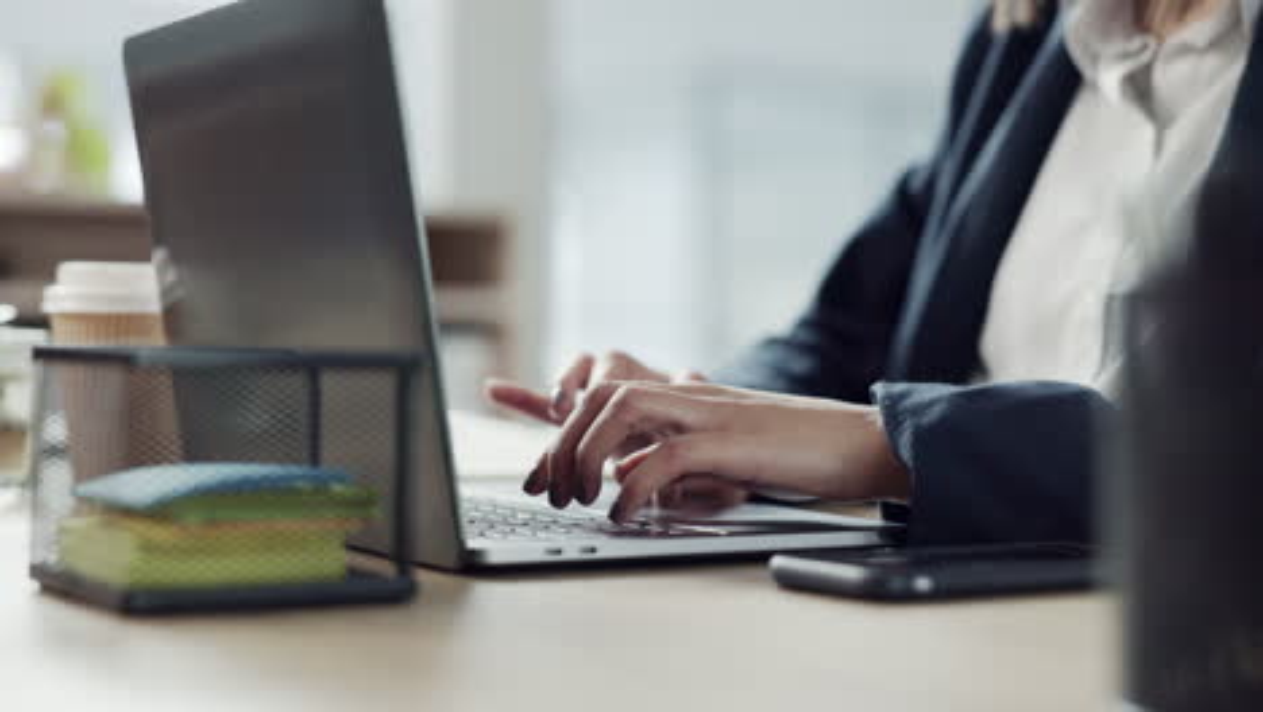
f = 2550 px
At its longest, the smartphone measures roughly 147 millimeters.
Comparing how far the laptop keyboard and the smartphone are from the camera, the farther is the laptop keyboard.
Seen from the camera, the blue sticky note lies at a depth of 1115 millimeters.
